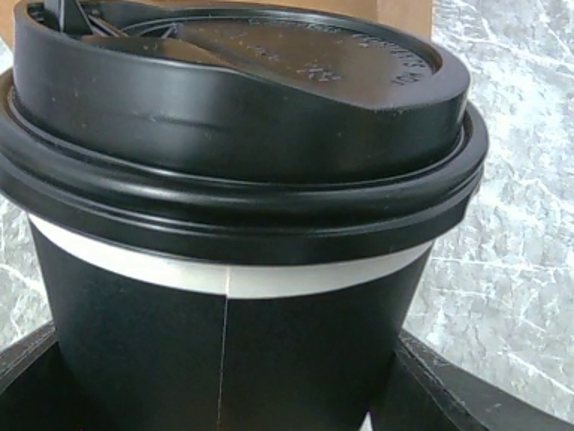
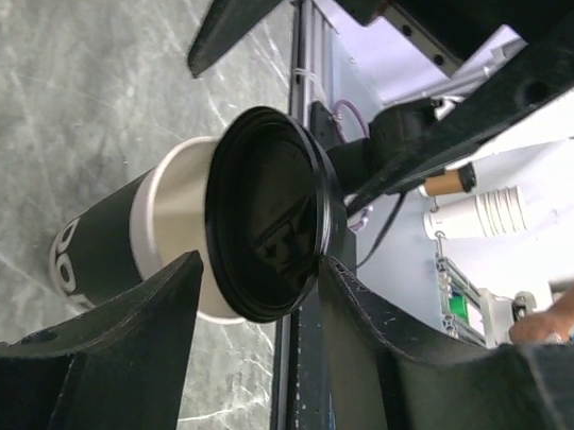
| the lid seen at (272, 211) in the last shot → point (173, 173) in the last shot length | 4.9 cm |
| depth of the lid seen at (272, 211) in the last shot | 17.9 cm |
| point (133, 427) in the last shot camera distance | 8.1 cm |
